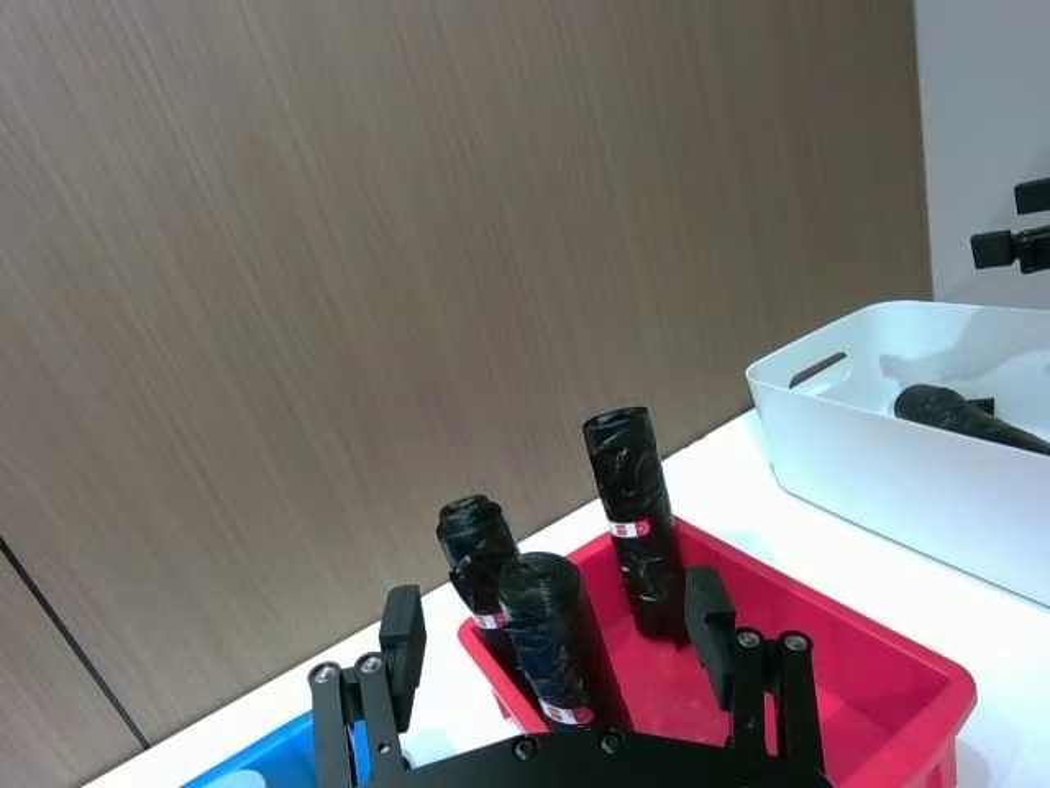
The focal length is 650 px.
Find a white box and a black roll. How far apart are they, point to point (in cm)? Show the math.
White box: pixel (960, 499), depth ≈ 41.0 cm
Black roll: pixel (560, 647), depth ≈ 29.2 cm
Gap across the image ≈ 26.6 cm
Depth gap = 41.0 - 29.2 = 11.8 cm
Distance = √(gap across the image² + depth gap²) = √(26.6² + 11.8²) = 29.1 cm
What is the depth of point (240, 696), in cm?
53.1
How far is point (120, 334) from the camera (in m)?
0.452
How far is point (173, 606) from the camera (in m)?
0.495
